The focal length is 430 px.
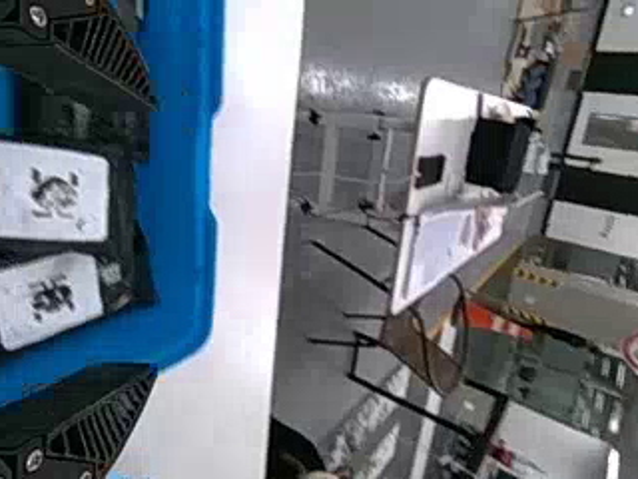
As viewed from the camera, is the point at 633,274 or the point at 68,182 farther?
the point at 633,274

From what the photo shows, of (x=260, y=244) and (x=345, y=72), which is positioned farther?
(x=345, y=72)

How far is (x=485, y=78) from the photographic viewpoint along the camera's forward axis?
3.61 m

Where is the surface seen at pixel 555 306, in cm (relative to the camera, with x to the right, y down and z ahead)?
(403.0, 114.1, 734.1)

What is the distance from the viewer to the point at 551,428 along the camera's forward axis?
8.65m

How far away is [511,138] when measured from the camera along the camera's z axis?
1.24 m

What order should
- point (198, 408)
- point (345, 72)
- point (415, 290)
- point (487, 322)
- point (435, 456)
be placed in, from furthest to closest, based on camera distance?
point (435, 456) → point (487, 322) → point (345, 72) → point (415, 290) → point (198, 408)

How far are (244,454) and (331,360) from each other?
199.1cm

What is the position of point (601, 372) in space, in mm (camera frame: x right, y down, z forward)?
(5727, 2697, 8714)

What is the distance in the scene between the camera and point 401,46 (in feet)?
7.50

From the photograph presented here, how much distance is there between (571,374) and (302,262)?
8589mm

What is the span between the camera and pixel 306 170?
6.093 ft

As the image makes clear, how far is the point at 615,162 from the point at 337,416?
26.042 feet

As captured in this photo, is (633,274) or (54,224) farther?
(633,274)

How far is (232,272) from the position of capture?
49.2 cm

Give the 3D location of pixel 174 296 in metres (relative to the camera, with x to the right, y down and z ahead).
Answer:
(-0.124, 0.049, 0.369)

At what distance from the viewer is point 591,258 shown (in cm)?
875.8

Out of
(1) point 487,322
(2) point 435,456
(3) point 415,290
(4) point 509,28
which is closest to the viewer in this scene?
(3) point 415,290

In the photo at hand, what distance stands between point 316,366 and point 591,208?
8.18 meters

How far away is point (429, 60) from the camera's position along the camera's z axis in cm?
262.2

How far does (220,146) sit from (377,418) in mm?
3535

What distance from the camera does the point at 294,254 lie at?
195.1 centimetres

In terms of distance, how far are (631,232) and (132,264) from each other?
9.84m
